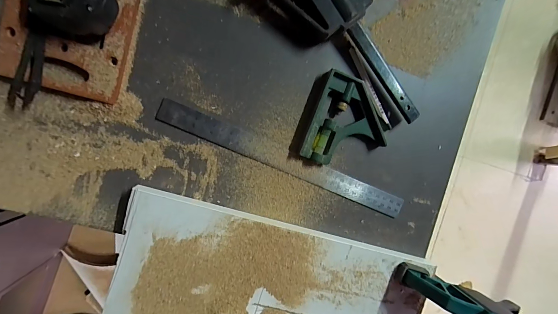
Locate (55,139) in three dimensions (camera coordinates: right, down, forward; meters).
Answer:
(-0.232, -0.018, 0.278)

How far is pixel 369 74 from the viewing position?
31.3 centimetres

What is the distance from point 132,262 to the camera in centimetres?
28.2

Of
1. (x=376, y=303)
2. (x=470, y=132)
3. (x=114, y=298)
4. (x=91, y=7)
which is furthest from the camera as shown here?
(x=470, y=132)

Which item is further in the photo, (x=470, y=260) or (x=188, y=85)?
(x=470, y=260)

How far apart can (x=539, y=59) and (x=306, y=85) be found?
140.5 cm

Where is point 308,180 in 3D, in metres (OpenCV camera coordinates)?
(0.035, 0.028, 0.320)

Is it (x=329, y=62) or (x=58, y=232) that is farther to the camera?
(x=58, y=232)

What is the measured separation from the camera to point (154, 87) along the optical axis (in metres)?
0.288

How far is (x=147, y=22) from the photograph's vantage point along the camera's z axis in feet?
0.926

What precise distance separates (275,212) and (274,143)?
8.1 centimetres

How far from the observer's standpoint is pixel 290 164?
314 millimetres

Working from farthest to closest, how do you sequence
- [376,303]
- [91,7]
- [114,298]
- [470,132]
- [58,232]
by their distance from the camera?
[470,132] → [58,232] → [376,303] → [114,298] → [91,7]

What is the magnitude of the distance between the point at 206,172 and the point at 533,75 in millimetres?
1483

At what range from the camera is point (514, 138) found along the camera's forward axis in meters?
1.198

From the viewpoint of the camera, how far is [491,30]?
33.4 cm

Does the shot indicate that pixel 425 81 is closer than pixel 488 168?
Yes

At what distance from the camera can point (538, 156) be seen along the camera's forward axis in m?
1.185

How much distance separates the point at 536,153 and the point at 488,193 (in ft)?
0.932

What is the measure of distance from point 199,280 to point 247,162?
0.456 ft

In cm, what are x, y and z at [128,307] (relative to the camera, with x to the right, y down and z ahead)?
(-15.9, 16.0, 28.6)

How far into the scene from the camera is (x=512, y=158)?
3.964 feet

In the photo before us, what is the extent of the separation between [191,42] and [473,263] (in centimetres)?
149.3
